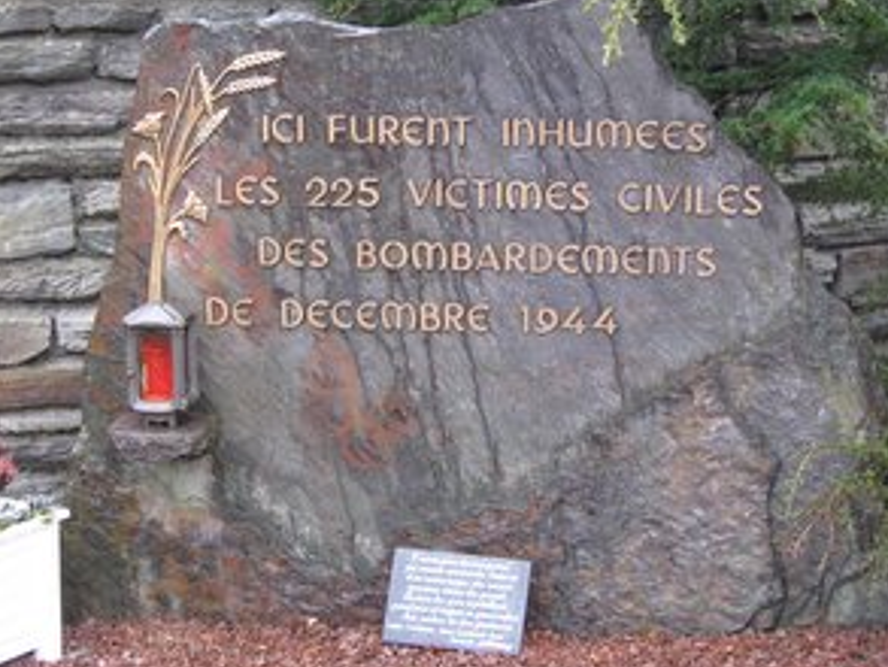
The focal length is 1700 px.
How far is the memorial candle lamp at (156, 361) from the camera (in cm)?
377.3
